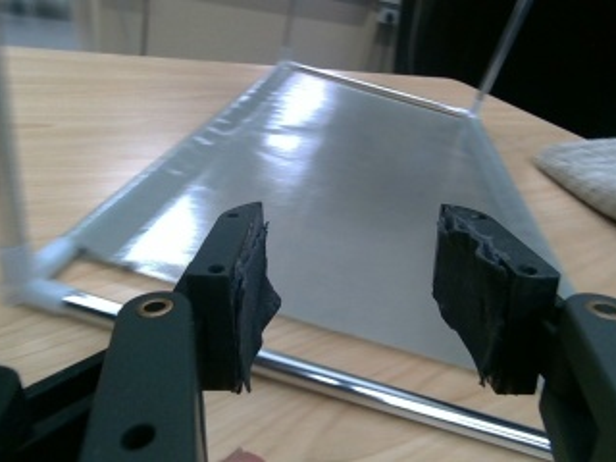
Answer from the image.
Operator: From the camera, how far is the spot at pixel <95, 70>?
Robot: 0.407 meters.
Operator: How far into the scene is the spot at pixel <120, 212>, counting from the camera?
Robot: 0.230 meters.
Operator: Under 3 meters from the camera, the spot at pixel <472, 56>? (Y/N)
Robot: Y.
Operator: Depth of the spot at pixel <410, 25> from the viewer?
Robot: 1.522 meters.
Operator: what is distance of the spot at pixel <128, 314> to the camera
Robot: 0.069 meters.
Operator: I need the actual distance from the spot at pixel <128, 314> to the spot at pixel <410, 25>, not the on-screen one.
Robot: 1.692 meters.
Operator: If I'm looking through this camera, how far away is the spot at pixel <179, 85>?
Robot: 0.422 meters.
